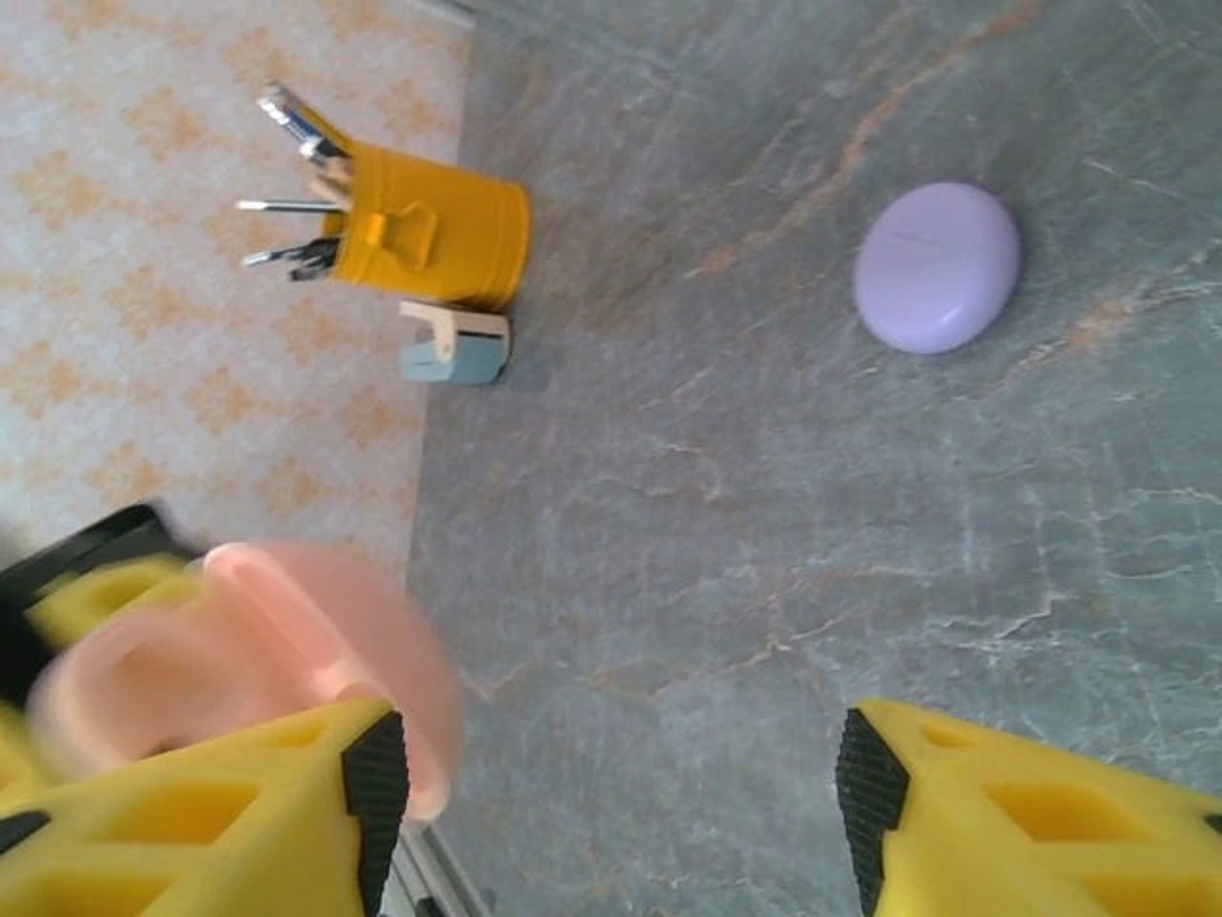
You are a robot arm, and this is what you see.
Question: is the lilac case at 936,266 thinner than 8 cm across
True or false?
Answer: true

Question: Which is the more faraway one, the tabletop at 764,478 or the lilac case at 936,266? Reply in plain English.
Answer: It's the tabletop.

